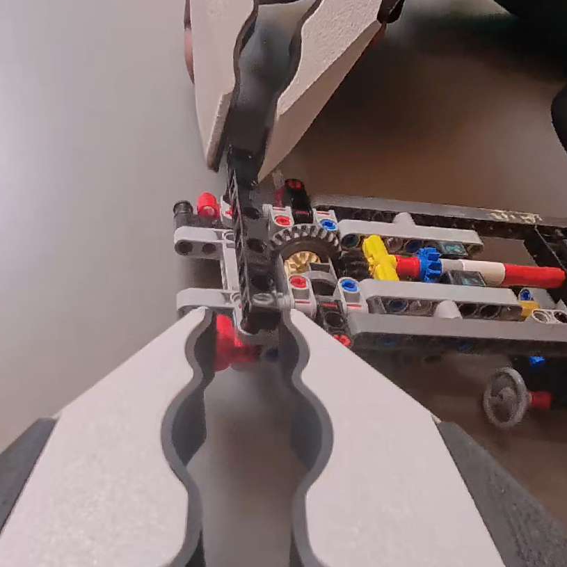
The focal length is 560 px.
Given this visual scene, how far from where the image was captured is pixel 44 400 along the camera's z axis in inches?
6.57

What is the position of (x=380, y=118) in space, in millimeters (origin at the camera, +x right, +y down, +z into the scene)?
(47, -79, 301)

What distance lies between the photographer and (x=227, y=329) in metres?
0.16

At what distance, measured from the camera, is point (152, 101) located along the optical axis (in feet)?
0.81

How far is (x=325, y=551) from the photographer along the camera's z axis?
6.9cm

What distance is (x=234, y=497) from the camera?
17.3 centimetres

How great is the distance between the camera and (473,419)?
0.23 m

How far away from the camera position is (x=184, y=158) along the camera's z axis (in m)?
0.24

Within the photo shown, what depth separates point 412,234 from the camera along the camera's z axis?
205 millimetres

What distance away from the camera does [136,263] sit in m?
0.20
